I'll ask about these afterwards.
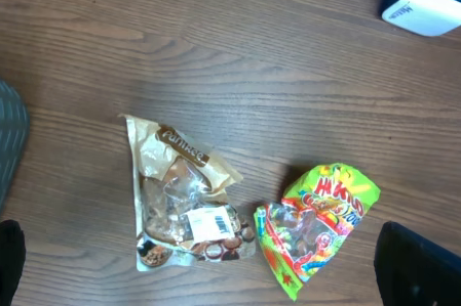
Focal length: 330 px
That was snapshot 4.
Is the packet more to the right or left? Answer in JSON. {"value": "right"}
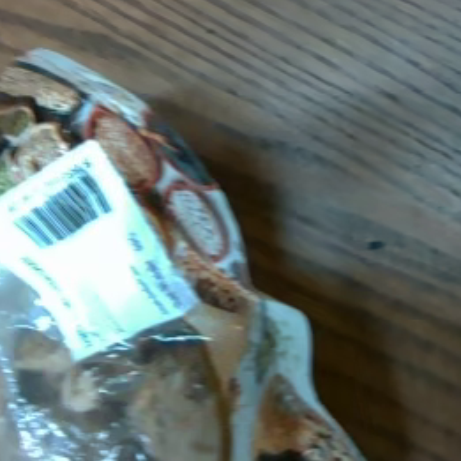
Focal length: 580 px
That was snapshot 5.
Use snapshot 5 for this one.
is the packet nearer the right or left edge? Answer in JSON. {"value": "left"}
